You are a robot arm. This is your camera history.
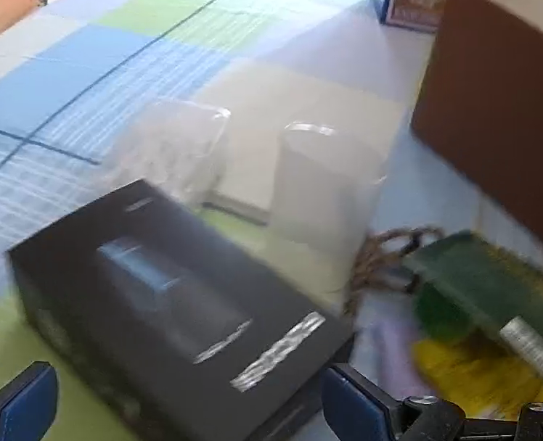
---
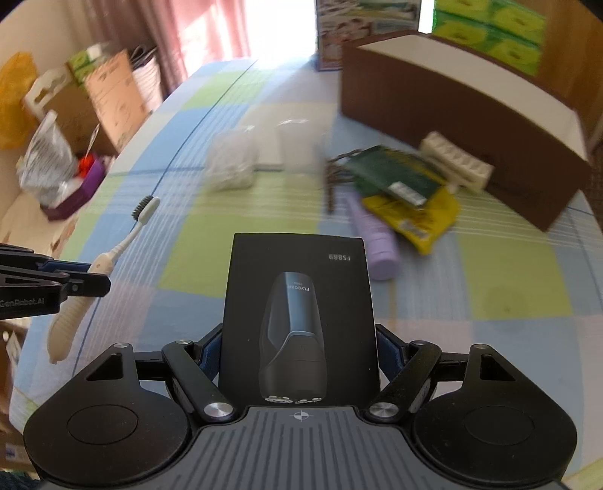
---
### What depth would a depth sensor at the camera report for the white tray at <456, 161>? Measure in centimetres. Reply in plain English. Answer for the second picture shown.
The depth of the white tray at <456, 161> is 26.4 cm.

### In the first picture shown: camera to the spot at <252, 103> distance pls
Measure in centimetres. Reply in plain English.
The spot at <252, 103> is at a depth of 38.5 cm.

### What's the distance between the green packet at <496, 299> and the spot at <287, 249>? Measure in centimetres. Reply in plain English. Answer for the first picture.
The green packet at <496, 299> and the spot at <287, 249> sit about 11.2 cm from each other.

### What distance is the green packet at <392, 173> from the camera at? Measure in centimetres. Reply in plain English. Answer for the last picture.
Looking through the camera, the green packet at <392, 173> is about 25.6 cm away.

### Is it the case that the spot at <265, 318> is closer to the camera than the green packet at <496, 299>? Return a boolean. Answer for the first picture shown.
True

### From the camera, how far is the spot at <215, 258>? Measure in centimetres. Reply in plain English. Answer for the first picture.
The spot at <215, 258> has a depth from the camera of 21.1 cm.

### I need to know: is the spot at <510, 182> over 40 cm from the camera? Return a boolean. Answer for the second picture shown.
False

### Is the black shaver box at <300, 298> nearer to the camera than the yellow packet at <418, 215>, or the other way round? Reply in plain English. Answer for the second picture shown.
Out of the yellow packet at <418, 215> and the black shaver box at <300, 298>, closest to the camera is the black shaver box.

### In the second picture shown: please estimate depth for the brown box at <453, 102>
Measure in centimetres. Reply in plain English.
The camera depth at the brown box at <453, 102> is 24.3 cm.

